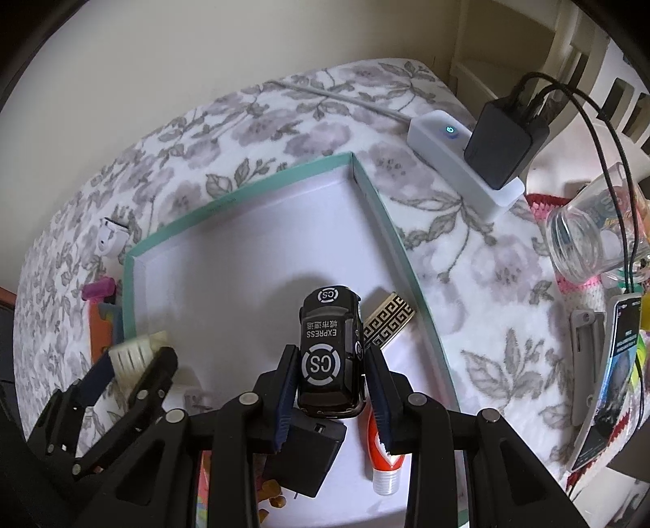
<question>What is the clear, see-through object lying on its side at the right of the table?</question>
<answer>A glass jar</answer>
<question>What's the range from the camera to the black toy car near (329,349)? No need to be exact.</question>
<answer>11 centimeters</answer>
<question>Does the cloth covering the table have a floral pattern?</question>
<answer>Yes, it does</answer>
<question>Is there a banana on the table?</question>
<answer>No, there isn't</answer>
